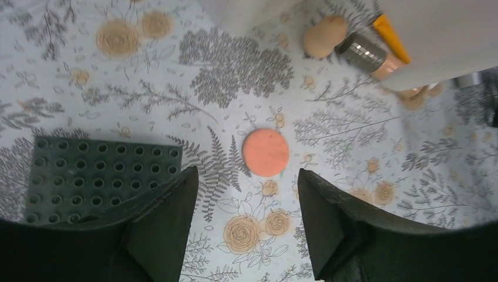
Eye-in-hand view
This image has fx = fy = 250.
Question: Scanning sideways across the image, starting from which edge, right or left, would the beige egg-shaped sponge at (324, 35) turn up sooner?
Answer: Right.

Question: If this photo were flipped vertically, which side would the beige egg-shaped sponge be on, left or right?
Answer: Right.

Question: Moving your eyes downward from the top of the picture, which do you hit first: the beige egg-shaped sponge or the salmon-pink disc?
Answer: The beige egg-shaped sponge.

